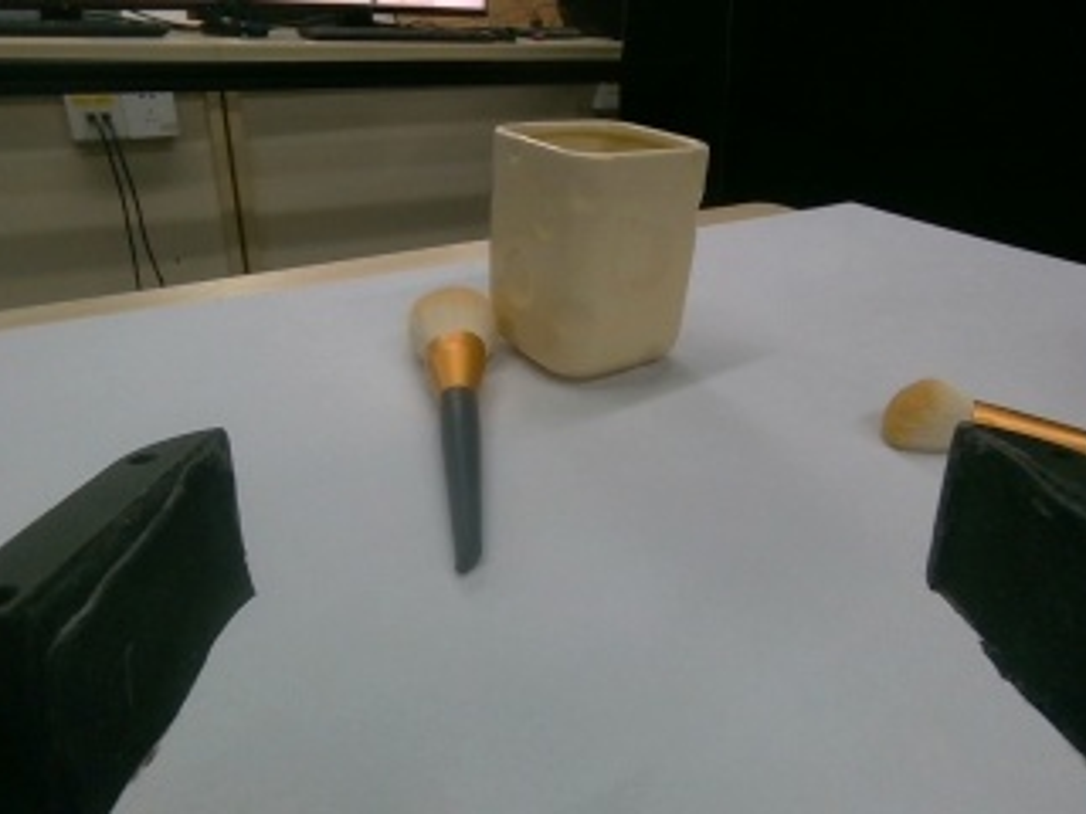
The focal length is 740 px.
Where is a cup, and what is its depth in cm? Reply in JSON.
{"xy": [595, 178], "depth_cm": 30.4}
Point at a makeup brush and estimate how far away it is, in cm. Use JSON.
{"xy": [928, 405], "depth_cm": 30.7}
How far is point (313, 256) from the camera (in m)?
1.590
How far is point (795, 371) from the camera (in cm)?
38.1
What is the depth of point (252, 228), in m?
1.491
